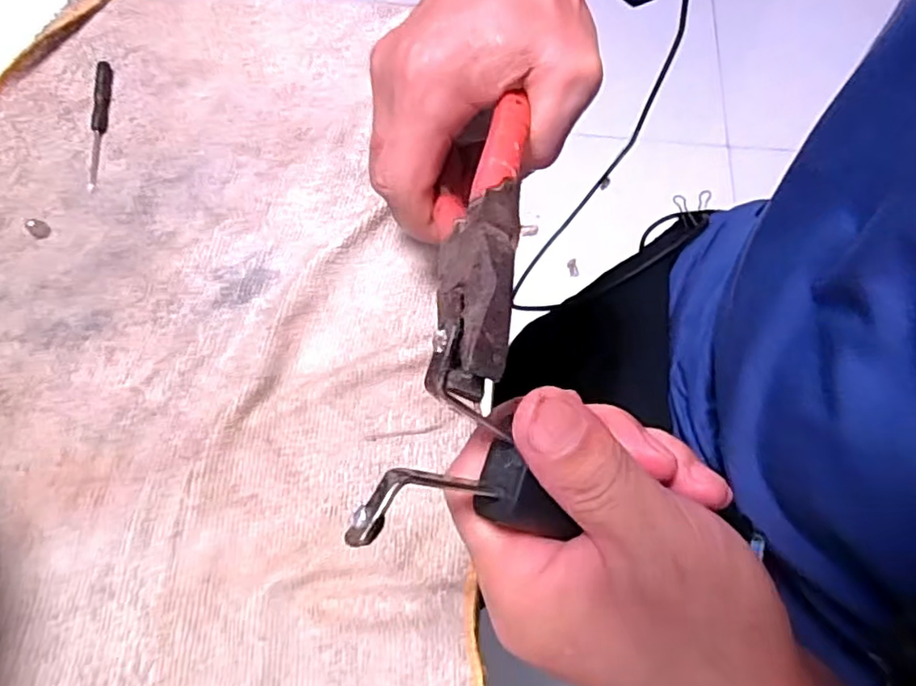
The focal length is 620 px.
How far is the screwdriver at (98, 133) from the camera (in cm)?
33.7
